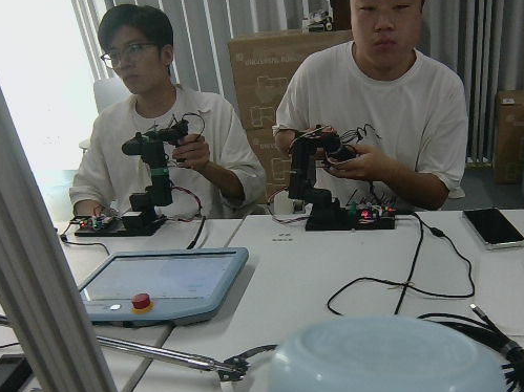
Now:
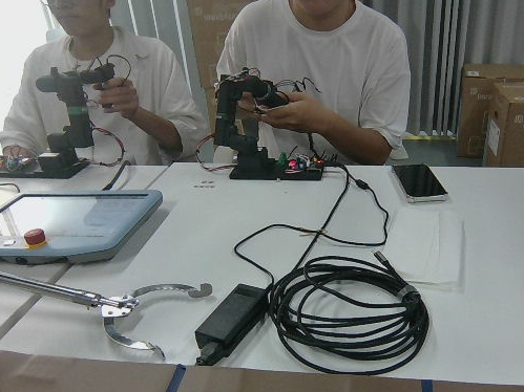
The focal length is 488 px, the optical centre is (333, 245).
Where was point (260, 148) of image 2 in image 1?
[334, 199]
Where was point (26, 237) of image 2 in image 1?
[134, 302]
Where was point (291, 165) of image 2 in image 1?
[364, 214]
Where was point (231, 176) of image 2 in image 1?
[307, 228]
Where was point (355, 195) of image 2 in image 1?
[432, 243]
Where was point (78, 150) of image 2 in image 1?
[158, 208]
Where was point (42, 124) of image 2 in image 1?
[109, 179]
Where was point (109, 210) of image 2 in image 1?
[202, 269]
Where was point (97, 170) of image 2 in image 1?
[175, 226]
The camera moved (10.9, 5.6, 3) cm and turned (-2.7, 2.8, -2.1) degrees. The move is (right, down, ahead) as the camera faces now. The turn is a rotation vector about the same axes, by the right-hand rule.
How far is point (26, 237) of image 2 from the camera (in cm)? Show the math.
Same point in image 1: (134, 302)
Lens distortion: small
With the camera's turn undone = (134, 302) rotated by (2.7, -2.8, 2.1) degrees = (105, 272)
Shift in x = 105 - 26 = 79 px
Pixels from centre = 105 - 333 = -228 px
Depth = (focal length · move right - pixels from centre · move ahead) / shift = (488 · 10.9 - (-228) · 3) / 79 = (5319.2 - (-684)) / 79 = 6003.2 / 79 = 76.0 cm
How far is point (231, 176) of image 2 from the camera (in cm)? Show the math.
Same point in image 1: (307, 228)
Lens distortion: small
With the camera's turn undone = (307, 228) rotated by (2.7, -2.8, 2.1) degrees = (284, 203)
Shift in x = 284 - 231 = 53 px
Pixels from centre = 284 - 333 = -49 px
Depth = (focal length · move right - pixels from centre · move ahead) / shift = (488 · 10.9 - (-49) · 3) / 53 = (5319.2 - (-147)) / 53 = 5466.2 / 53 = 103.1 cm
